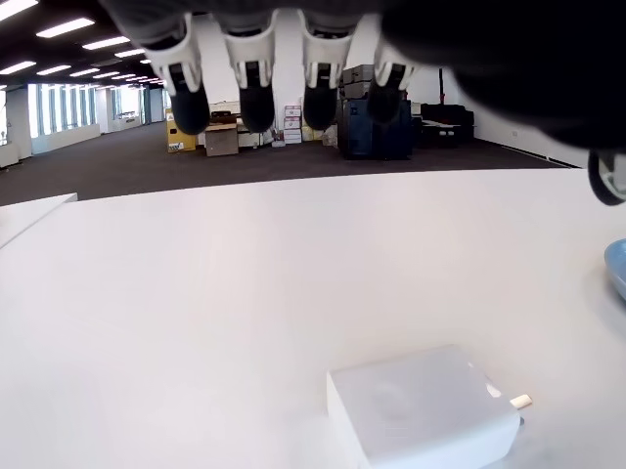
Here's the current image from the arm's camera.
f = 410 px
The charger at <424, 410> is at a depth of 132 mm.
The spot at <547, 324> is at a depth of 220 mm.
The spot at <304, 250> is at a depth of 361 mm.
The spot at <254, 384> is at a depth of 192 mm.
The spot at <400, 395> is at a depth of 141 mm.
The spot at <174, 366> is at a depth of 205 mm.
